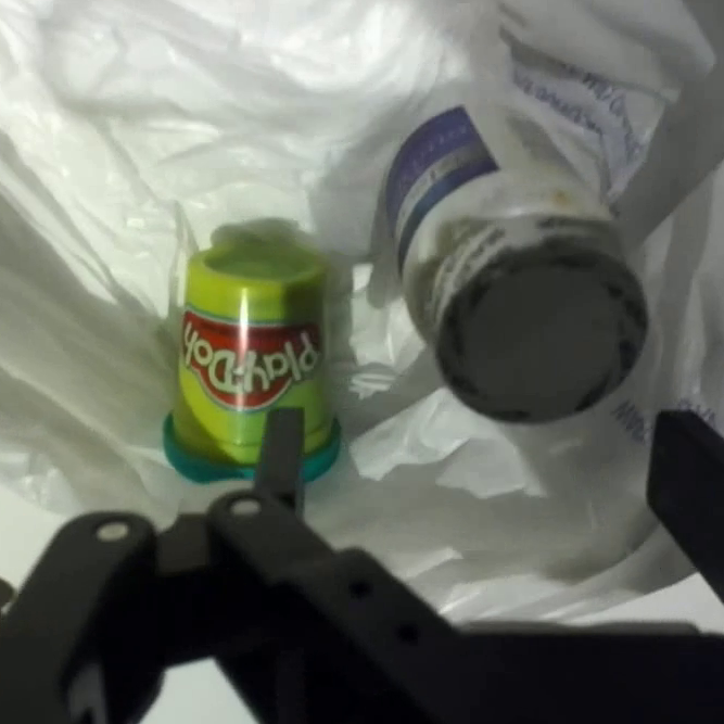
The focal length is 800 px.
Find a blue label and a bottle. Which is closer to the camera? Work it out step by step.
Blue label: pixel (444, 157), depth ≈ 17.5 cm
Bottle: pixel (521, 286), depth ≈ 14.1 cm
Comparison: 14.1 < 17.5
Closer to the camera: bottle
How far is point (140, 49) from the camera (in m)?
0.194
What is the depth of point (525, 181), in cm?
15.3
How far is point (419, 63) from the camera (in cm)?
19.5
